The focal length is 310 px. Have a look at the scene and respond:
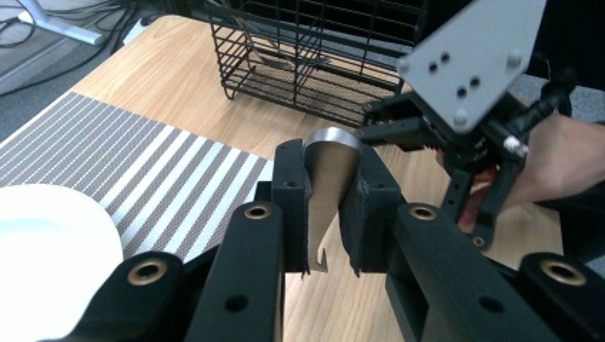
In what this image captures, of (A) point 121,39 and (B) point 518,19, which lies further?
(A) point 121,39

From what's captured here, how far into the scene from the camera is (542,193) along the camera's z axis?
0.705 feet

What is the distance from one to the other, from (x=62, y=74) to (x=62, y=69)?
4.7 centimetres

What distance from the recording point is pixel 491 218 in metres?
0.187

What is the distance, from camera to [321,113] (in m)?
0.369

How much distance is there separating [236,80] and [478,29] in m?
0.315

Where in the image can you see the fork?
[328, 177]

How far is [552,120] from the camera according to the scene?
215 mm

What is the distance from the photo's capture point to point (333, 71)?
16.58 inches

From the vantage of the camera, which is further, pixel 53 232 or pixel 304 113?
pixel 304 113

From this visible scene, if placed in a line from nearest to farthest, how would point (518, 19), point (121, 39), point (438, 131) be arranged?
point (518, 19)
point (438, 131)
point (121, 39)

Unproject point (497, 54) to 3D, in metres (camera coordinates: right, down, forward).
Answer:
(0.095, -0.057, 0.151)

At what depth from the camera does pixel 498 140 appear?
17.7 cm

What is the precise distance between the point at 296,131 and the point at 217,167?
10.1cm

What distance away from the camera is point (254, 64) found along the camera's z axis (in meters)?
0.434

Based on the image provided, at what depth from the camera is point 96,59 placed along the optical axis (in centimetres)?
145.2

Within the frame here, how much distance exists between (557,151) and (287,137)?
0.250 m

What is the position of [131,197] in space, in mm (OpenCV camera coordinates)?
(-175, 27, 316)
